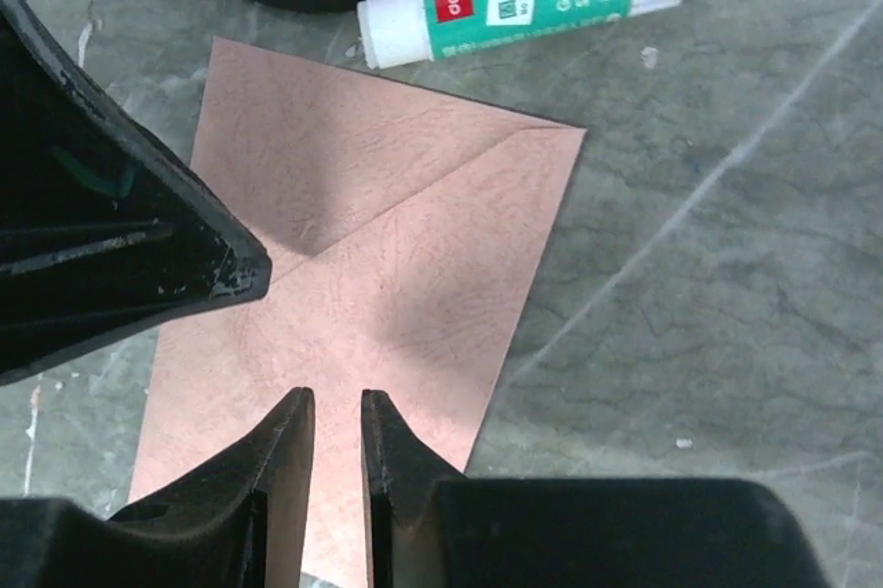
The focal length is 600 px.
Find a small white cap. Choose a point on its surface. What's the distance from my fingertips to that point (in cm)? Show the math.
Where the fingertips would meet: pixel (337, 403), depth ≈ 14.9 cm
Small white cap: pixel (391, 37), depth ≈ 15.0 cm
Ahead = object depth - fingertip depth = 15.0 - 14.9 = 0.1 cm
Right of the fingertips ≈ 1.4 cm
Down from the fingertips ≈ -9.2 cm
Total distance = √(ahead² + right² + down²) = √(0.1² + 1.4² + (-9.2)²) = 9.3 cm
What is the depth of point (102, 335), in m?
0.13
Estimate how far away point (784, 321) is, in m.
0.16
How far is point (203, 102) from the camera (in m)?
0.18
